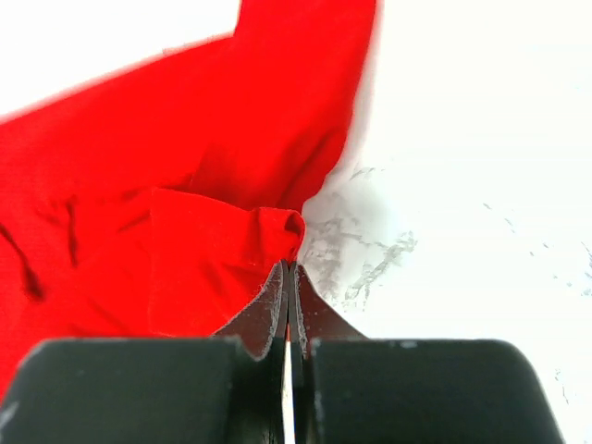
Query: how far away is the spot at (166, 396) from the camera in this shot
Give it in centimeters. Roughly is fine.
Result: 3
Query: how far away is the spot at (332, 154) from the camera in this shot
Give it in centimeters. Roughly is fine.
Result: 24
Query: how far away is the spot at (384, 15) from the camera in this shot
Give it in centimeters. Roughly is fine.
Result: 24
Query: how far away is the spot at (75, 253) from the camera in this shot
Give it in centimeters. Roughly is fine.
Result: 29
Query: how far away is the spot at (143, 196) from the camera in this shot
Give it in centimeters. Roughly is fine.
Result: 28
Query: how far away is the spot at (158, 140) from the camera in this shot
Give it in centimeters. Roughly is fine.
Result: 28
